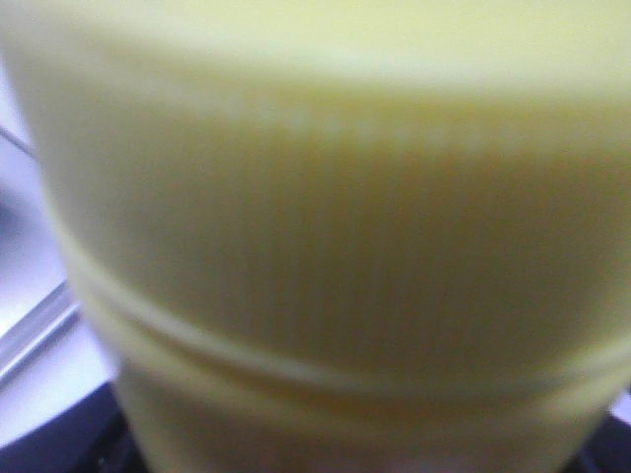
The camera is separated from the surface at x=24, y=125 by 0.226 meters.
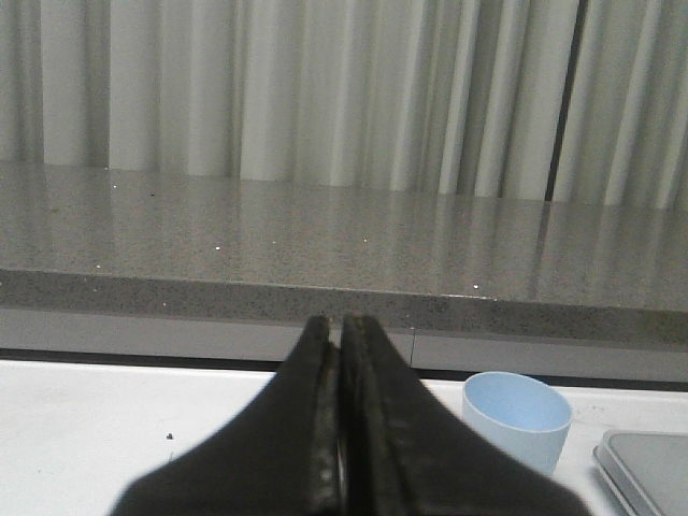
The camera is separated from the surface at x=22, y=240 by 0.603 meters.
